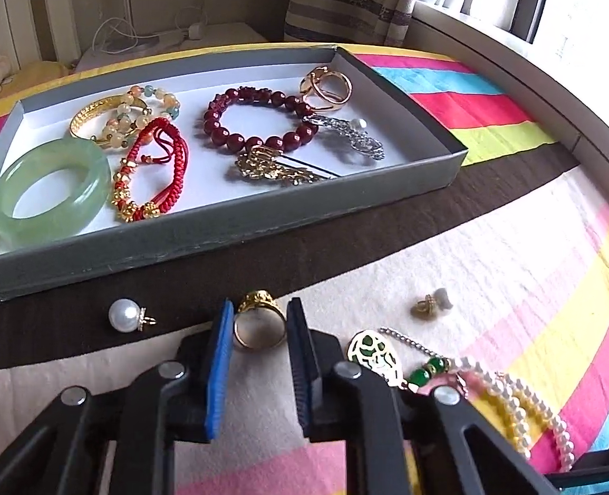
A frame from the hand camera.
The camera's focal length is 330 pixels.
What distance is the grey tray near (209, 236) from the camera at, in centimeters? 13.5 cm
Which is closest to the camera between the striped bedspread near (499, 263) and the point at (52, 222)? the point at (52, 222)
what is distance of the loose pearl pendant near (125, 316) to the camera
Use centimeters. 10.9 cm
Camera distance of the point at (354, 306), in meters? 0.141 m
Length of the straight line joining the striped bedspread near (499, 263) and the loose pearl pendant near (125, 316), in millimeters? 198 mm
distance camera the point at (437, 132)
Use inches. 7.8 in
